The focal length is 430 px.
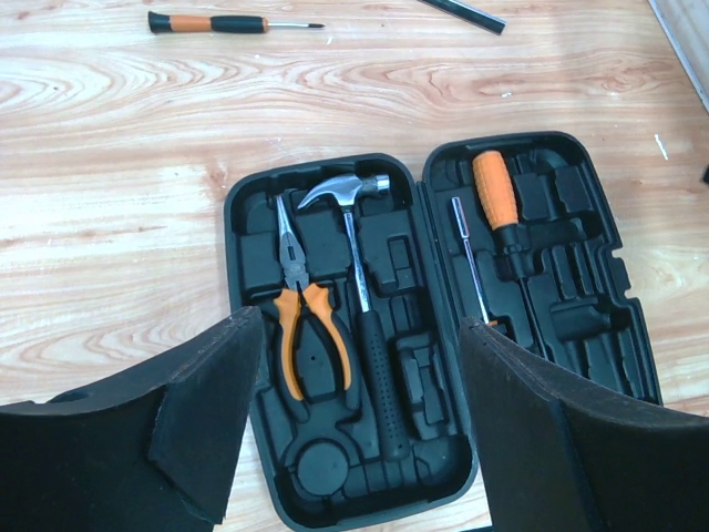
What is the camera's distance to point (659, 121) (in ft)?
1.33

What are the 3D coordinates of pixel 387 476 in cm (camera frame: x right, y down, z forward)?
(1.9, 14.9, 31.1)

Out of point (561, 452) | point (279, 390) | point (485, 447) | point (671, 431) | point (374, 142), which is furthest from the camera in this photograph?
point (374, 142)

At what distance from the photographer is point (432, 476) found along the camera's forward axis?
31.4 cm

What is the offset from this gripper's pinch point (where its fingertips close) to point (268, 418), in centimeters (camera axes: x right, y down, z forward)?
(-6.1, 8.1, 14.0)

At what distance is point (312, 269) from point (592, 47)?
350 millimetres

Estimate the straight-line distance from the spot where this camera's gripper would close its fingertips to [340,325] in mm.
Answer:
162

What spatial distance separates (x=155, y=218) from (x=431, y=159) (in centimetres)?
21.7

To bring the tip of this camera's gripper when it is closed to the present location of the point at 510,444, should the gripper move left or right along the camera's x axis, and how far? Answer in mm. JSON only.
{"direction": "right", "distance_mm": 35}

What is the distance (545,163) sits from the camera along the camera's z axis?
1.225 feet

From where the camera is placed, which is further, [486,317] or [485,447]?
[486,317]

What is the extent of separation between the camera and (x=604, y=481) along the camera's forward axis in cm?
6.0

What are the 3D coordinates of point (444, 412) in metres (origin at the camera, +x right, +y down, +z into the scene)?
(0.060, 0.102, 0.310)

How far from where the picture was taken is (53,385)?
30.2cm

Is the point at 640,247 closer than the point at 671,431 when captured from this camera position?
No

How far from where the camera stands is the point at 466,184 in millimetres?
358

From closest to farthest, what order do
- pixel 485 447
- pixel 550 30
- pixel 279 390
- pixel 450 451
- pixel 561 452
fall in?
pixel 561 452 < pixel 485 447 < pixel 279 390 < pixel 450 451 < pixel 550 30

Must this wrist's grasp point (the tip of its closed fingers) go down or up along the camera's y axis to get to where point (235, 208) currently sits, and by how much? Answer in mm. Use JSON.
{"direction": "up", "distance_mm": 63}

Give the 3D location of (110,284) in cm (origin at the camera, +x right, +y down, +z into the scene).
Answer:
(-18.6, 1.1, 31.8)

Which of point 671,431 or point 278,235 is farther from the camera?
point 278,235

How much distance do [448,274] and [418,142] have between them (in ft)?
0.41

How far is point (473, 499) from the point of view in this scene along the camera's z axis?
1.062 ft

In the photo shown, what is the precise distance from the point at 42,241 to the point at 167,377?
0.31 meters

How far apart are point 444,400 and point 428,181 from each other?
0.534 feet

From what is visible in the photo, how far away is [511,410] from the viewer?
0.10 metres

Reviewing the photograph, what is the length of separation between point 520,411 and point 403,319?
0.24 metres

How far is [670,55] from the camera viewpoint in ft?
1.39
